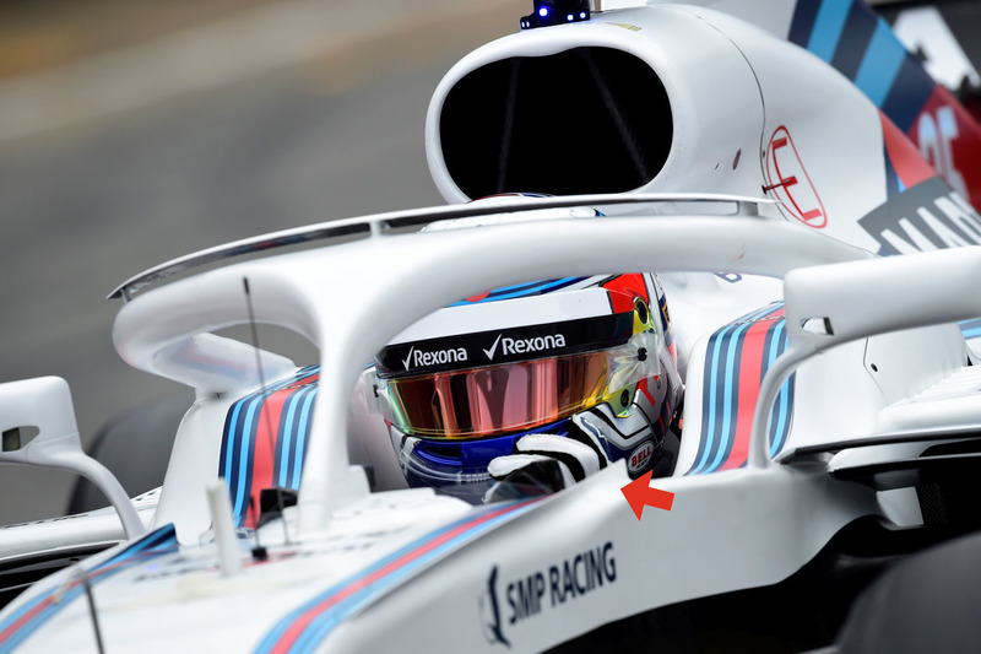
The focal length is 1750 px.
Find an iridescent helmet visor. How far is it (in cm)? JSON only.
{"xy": [518, 390], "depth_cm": 169.9}
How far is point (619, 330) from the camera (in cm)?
175.7
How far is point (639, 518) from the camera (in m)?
1.44
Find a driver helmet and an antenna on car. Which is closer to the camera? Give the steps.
Driver helmet: pixel (530, 377), depth ≈ 170.0 cm
Antenna on car: pixel (269, 420), depth ≈ 131.9 cm
Compare the depths: 131.9 < 170.0
Closer to the camera: antenna on car
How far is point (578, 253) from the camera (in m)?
1.51
